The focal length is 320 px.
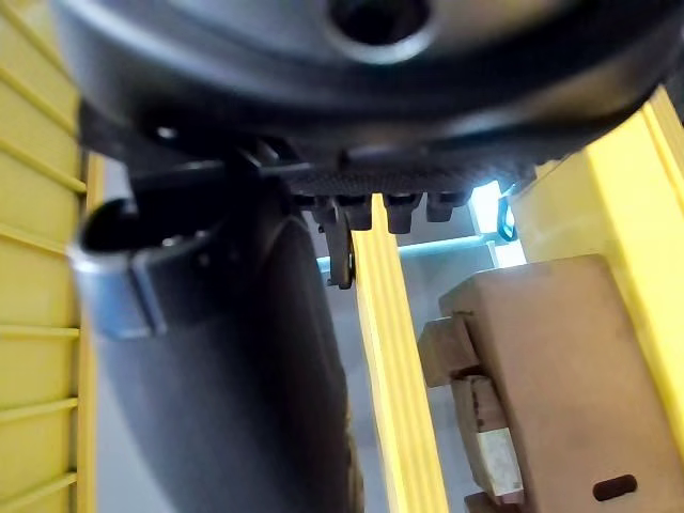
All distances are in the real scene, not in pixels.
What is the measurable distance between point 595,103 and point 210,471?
8.4cm

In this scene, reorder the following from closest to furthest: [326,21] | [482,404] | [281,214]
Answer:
[326,21]
[281,214]
[482,404]

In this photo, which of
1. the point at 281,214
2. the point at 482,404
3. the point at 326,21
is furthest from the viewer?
the point at 482,404

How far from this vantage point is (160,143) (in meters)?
0.059

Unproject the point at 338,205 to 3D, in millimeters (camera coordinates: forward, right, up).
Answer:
(105, -3, 19)

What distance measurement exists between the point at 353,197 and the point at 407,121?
0.052 meters

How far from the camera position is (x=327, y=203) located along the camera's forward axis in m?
0.098

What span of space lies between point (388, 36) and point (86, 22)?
0.041 m

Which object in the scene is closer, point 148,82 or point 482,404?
point 148,82

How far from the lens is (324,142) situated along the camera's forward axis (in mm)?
59

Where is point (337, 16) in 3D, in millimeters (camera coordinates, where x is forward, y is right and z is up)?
(43, -1, 33)

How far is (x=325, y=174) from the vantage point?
0.233ft

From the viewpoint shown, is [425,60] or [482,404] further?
[482,404]

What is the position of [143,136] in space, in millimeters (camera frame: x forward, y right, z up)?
(59, -38, 24)

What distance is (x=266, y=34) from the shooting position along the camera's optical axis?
0.151 feet

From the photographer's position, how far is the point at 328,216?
0.374 ft

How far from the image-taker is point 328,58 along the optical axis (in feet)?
0.151

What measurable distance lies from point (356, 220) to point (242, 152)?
0.072 m

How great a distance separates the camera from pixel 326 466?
5.8 cm

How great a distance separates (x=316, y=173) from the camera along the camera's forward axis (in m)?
0.070

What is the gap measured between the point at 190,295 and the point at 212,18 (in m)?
0.039

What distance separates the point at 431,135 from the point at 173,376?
0.181 ft
